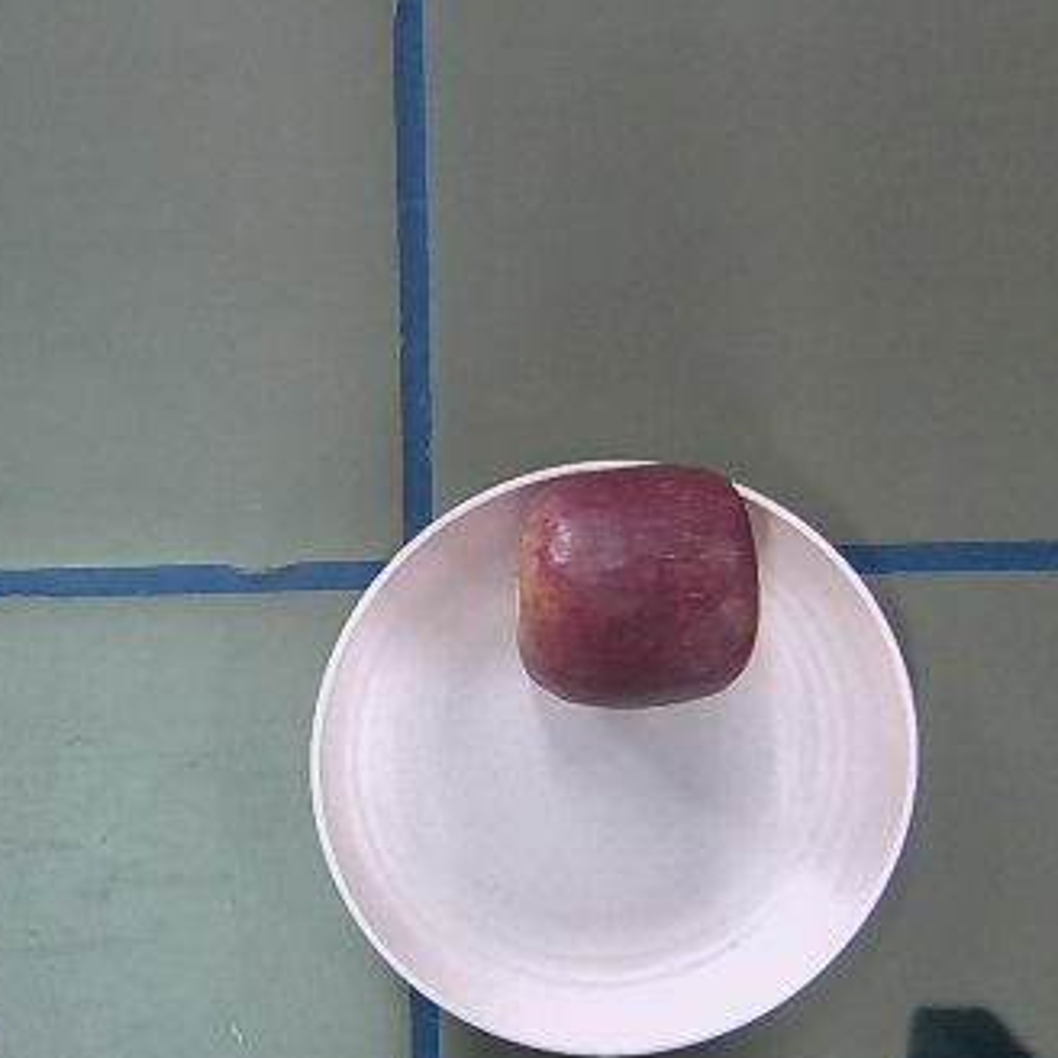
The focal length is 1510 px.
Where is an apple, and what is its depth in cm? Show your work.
Location: (640, 556)
Opposite edges: (637, 466), (637, 708)
Span in the image = 708 - 466 = 242 px
True span: about 7.2 cm
Depth = focal length * true span / span in the image = 1510 * 7.2 / 242 = 44.9 cm
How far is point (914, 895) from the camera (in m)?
0.53
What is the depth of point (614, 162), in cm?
49.1
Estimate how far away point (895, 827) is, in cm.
49.2
